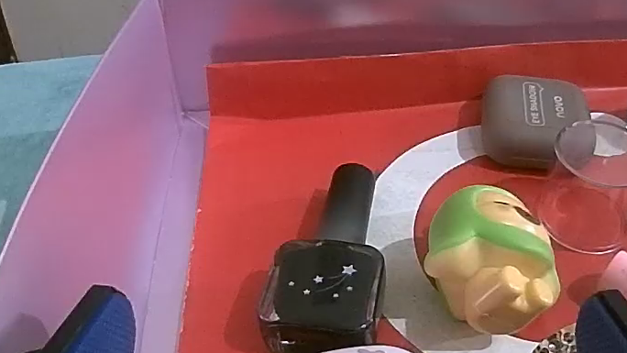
Give your best guess for how wide the green figurine is. Report lengths in millimetres. Reply in plain English.
=> My estimate is 36 millimeters.
What's the length of the vector from the green figurine at (489, 253) to the lilac box at (175, 65) (millimetres)? Reply in plain English.
=> About 167 millimeters.
Which has the larger depth value, the lilac box or the green figurine? Reply in plain English.
=> The lilac box is the farther one.
